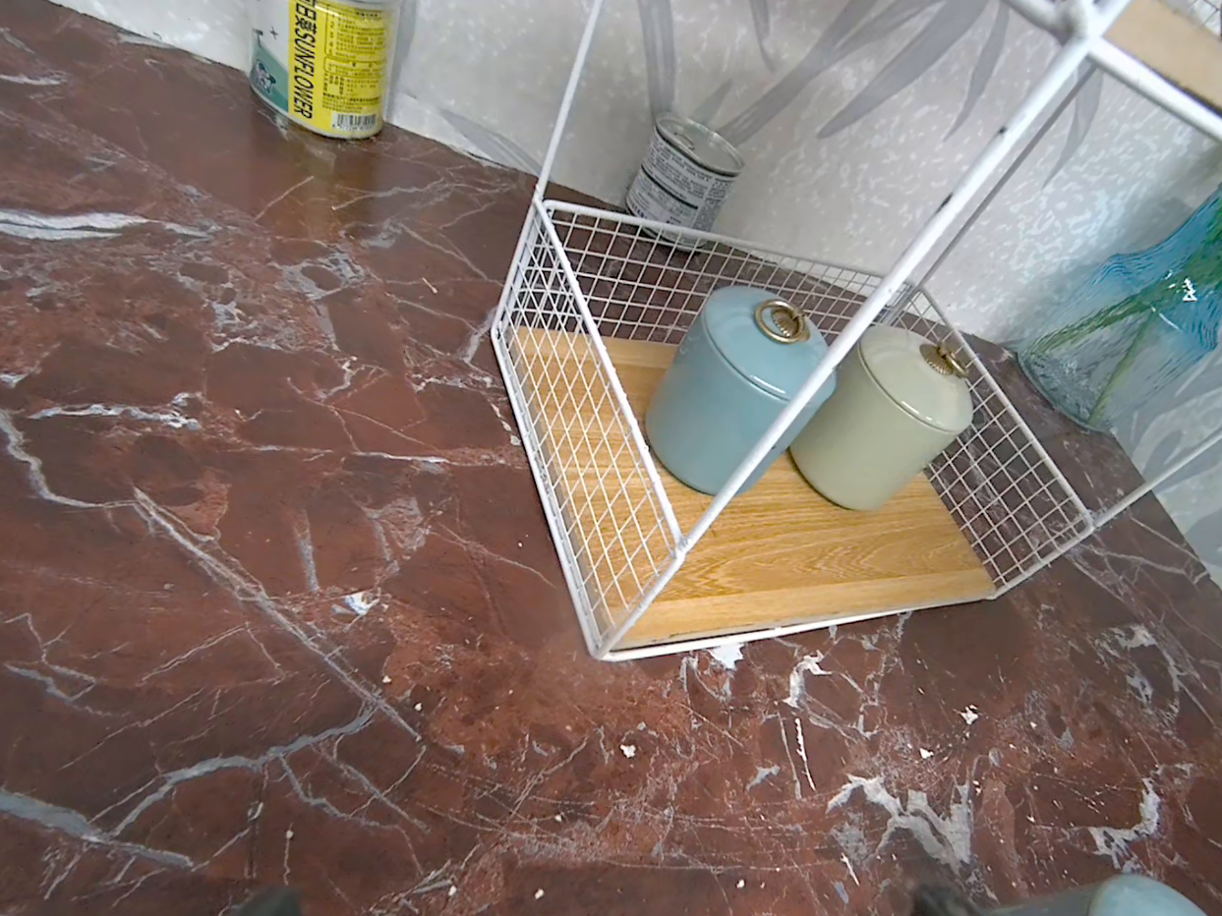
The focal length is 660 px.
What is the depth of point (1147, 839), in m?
0.378
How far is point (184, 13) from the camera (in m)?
0.417
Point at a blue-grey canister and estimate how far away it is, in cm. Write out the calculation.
Pixel: (749, 353)
Endpoints: (679, 348), (772, 421)
Apparent size = sqrt((772 - 679)**2 + (421 - 348)**2) = 118 px
True size ~ 5.7 cm
Depth = focal length * true size / apparent size = 660 * 5.7 / 118 = 31.9 cm
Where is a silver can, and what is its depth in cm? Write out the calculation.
Pixel: (690, 168)
Endpoints: (667, 222), (706, 126)
Apparent size = sqrt((706 - 667)**2 + (222 - 126)**2) = 104 px
True size ~ 7.8 cm
Depth = focal length * true size / apparent size = 660 * 7.8 / 104 = 49.5 cm
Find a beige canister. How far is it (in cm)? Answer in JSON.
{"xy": [894, 414], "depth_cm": 34.7}
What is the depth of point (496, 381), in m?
0.367
